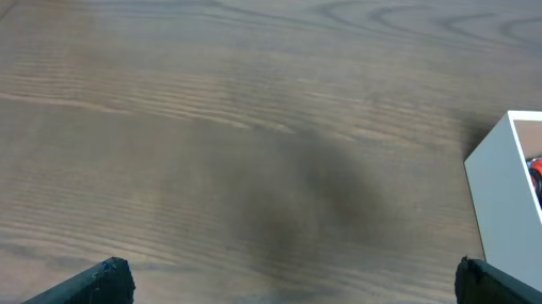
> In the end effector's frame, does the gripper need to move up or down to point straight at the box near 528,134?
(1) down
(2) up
(1)
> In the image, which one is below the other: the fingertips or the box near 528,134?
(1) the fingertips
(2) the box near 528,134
(1)
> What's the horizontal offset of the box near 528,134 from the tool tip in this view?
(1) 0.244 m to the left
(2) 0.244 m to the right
(2)
